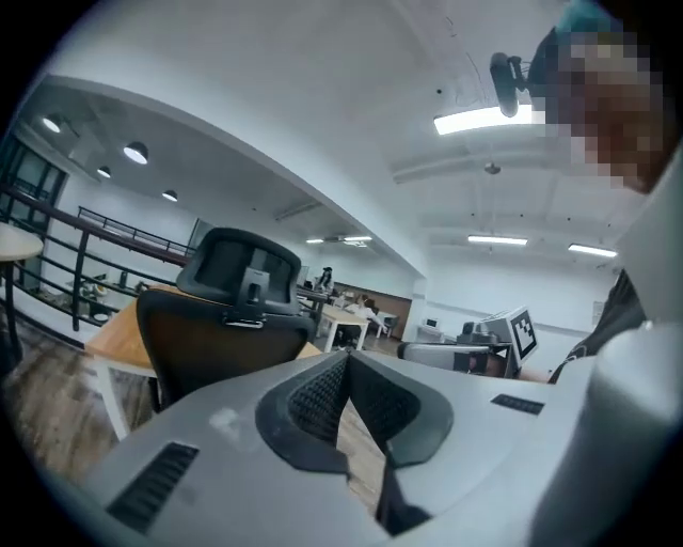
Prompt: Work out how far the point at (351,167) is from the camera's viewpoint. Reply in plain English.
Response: Around 2.16 m.

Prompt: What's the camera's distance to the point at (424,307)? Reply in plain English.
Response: 4.32 m from the camera.

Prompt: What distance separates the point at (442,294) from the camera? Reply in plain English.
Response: The depth is 4.10 m.

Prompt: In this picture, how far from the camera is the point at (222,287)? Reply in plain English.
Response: The camera is 0.35 m from the point at (222,287).

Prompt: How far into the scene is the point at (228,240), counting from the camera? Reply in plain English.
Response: 0.35 m or so.

